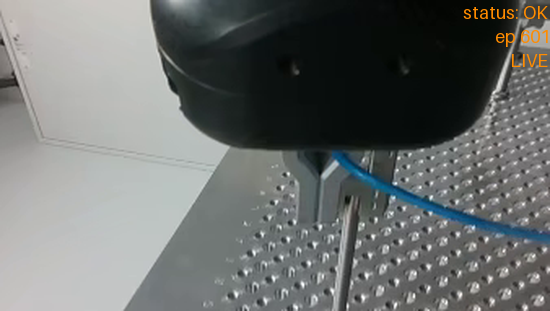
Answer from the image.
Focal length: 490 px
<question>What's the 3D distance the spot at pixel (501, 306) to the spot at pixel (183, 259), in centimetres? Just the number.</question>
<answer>21</answer>
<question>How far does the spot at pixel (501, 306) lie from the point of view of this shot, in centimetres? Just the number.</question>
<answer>31</answer>
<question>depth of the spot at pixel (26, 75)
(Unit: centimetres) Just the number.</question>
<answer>155</answer>
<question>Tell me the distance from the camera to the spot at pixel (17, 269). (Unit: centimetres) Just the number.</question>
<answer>124</answer>
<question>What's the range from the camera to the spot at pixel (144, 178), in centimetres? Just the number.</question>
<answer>155</answer>
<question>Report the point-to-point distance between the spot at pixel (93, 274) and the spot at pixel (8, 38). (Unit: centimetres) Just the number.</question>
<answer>76</answer>
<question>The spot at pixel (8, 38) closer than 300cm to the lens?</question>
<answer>Yes</answer>
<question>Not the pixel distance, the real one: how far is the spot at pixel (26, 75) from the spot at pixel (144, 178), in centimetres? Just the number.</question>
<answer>47</answer>
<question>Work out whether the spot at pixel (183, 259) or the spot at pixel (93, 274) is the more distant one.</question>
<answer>spot at pixel (93, 274)</answer>
